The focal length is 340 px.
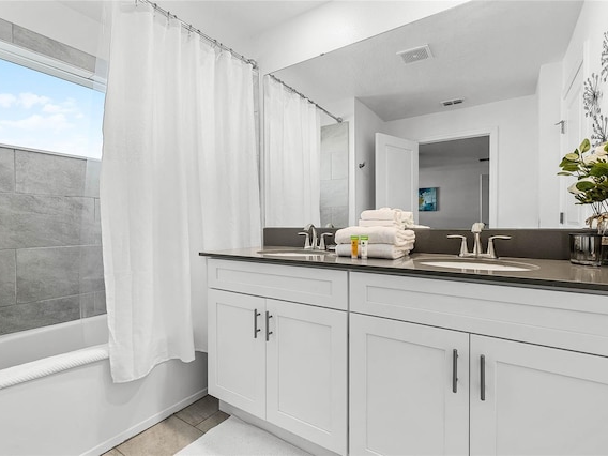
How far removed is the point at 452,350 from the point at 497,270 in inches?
14.5

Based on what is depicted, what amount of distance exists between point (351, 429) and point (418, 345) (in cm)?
45

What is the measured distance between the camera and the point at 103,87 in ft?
5.03

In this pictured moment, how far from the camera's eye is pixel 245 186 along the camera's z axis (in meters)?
2.29

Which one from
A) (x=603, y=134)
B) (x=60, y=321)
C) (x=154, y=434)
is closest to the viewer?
(x=603, y=134)

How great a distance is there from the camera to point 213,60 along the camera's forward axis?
204 centimetres

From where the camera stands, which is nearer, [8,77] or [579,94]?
[579,94]

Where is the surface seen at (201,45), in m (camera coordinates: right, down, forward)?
(-0.62, -1.10, 2.00)

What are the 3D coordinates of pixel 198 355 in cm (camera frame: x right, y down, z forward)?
(-64, 77, 199)

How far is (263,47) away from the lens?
8.19ft

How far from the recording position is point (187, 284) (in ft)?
6.01

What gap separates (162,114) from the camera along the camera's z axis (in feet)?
5.76

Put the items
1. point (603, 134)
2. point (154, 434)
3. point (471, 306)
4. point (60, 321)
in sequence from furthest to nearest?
point (60, 321) → point (154, 434) → point (603, 134) → point (471, 306)

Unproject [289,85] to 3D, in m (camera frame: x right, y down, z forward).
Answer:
(-0.11, -1.01, 2.37)

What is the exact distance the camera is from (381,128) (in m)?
1.93

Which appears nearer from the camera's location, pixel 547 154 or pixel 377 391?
pixel 377 391

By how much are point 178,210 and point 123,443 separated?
1.16m

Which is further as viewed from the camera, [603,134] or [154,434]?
[154,434]

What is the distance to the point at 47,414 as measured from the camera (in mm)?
1323

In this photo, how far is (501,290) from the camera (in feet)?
3.36

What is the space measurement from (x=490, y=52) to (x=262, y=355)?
5.97ft

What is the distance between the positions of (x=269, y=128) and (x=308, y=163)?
455 mm

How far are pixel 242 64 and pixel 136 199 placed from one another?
1.25 metres
